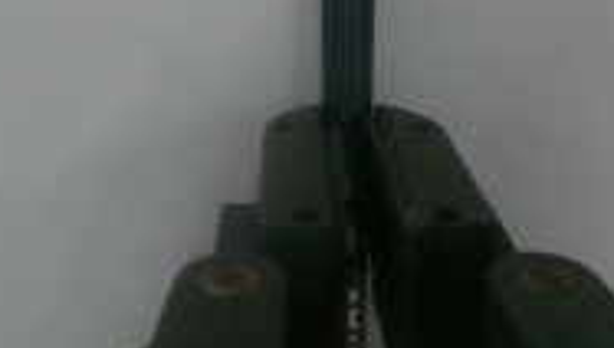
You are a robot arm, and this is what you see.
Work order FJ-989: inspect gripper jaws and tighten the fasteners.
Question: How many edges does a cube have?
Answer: 12 edges

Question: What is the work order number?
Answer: FJ-989

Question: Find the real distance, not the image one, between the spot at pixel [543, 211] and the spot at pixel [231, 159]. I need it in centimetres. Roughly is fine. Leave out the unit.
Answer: 5

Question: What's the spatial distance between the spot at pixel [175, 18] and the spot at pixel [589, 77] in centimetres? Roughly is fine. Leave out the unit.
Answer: 7

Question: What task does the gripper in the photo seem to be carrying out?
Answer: Gripping a thin dark rod

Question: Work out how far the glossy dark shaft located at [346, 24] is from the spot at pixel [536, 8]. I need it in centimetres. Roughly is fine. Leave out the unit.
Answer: 3

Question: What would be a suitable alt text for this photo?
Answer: Black gripper jaws hold a slim dark shaft against a plain pale grey background.

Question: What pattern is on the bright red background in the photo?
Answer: The background is plain grey, not red

